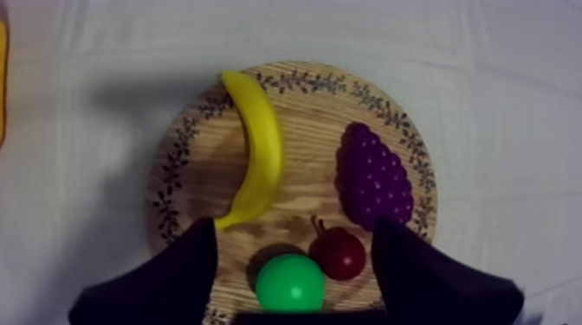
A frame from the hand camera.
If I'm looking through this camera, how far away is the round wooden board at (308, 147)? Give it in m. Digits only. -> 0.359
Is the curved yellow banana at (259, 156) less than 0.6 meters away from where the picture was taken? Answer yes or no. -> Yes
